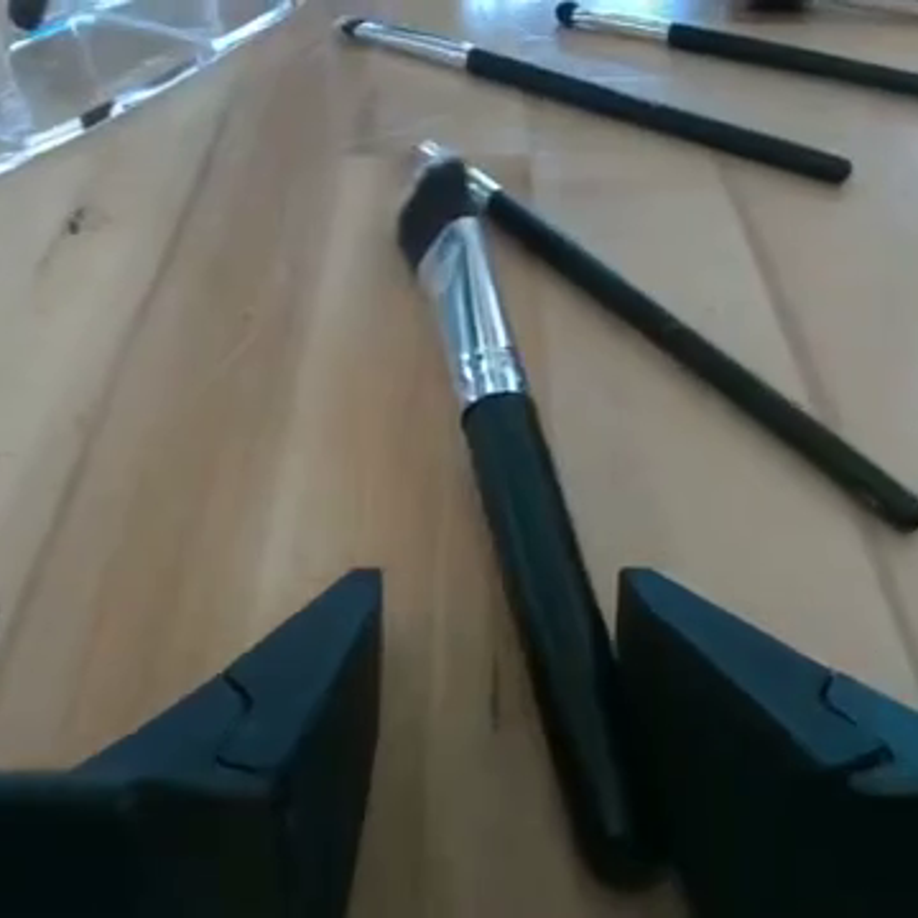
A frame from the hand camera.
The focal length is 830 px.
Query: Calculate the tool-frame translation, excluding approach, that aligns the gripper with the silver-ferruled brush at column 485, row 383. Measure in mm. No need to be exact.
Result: 1 millimetre left / 24 millimetres up.
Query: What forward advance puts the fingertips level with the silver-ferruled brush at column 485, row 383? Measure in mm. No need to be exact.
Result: Approximately 29 millimetres.
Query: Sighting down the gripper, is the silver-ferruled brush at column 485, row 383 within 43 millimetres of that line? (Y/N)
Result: Y
